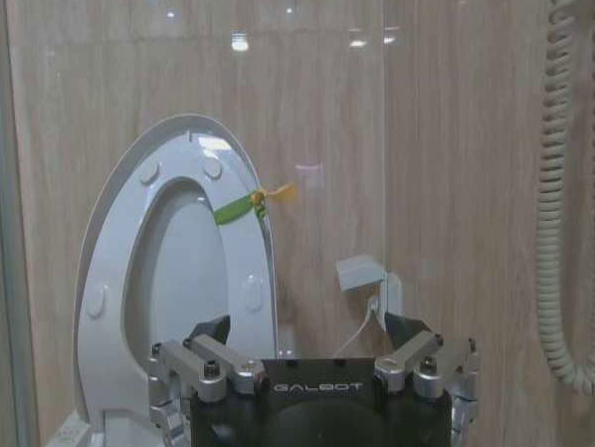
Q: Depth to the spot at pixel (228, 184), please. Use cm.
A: 62.1
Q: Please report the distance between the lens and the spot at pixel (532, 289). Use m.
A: 0.362
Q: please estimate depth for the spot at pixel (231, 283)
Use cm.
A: 58.8
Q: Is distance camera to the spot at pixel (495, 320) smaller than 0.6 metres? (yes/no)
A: yes
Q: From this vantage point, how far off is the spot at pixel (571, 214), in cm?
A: 28.7
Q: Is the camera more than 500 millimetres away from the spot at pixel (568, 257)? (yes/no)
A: no
